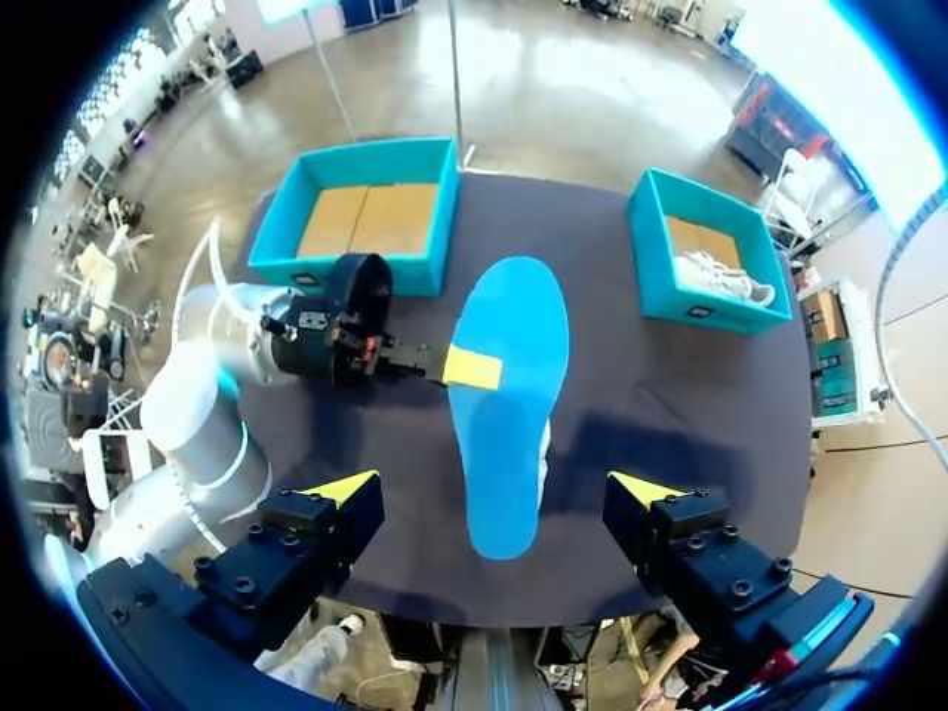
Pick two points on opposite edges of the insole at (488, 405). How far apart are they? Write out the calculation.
True span ≈ 7.4 cm
Endpoints: (449, 402), (551, 411)
Span in pixels = √((551 − 449)² + (411 − 402)²) = 102 px
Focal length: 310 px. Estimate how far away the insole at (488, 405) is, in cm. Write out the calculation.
Distance = focal length × true span / span in pixels = 310 × 7.4 / 102 = 22.5 cm
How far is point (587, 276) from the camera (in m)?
0.597
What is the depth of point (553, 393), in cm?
22.5
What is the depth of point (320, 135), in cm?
167.5
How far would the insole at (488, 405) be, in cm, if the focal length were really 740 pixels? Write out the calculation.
Distance = focal length × true span / span in pixels = 740 × 7.4 / 102 = 53.7 cm
